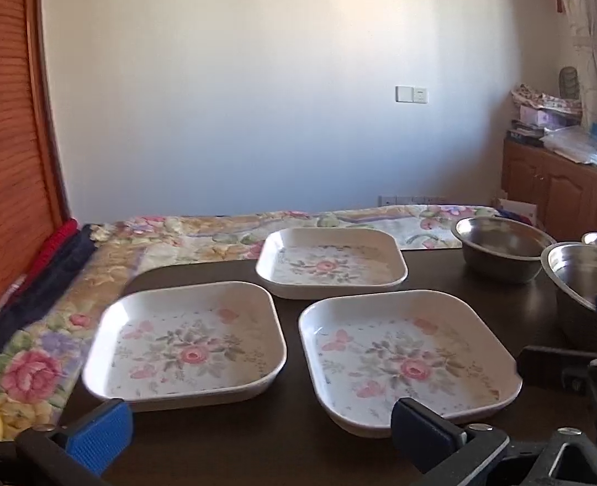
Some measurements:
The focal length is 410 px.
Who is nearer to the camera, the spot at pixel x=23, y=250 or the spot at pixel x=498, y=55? spot at pixel x=23, y=250
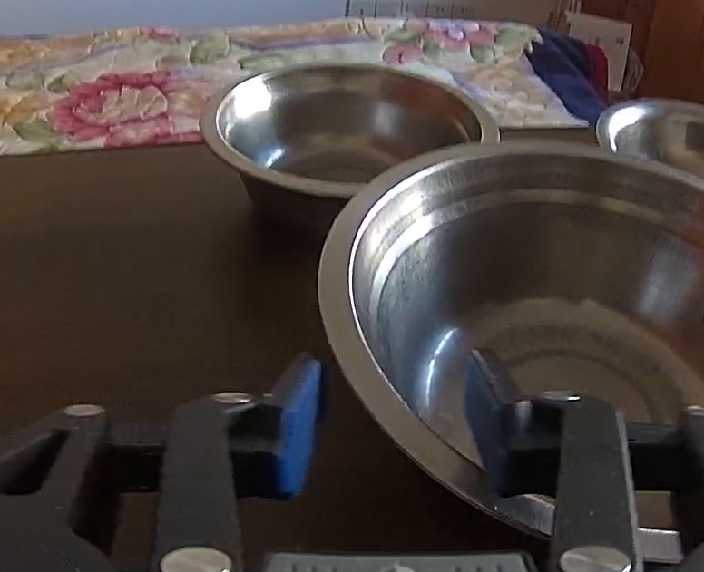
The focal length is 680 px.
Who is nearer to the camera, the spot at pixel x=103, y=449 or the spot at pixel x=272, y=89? spot at pixel x=103, y=449
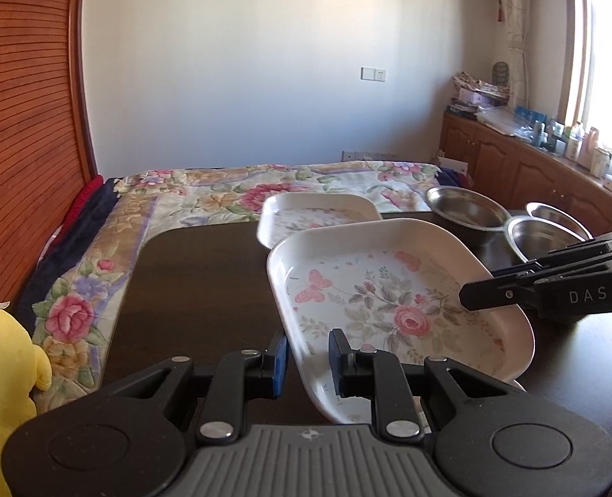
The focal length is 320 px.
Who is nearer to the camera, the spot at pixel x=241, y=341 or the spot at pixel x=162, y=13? spot at pixel x=241, y=341
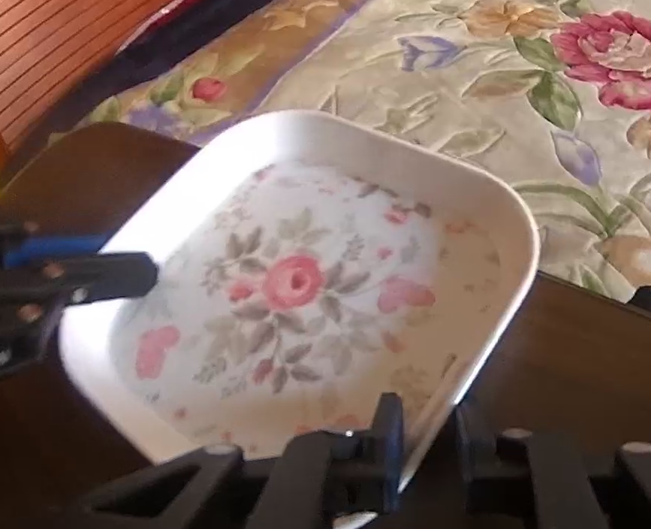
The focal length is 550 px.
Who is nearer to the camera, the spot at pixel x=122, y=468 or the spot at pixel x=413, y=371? spot at pixel x=413, y=371
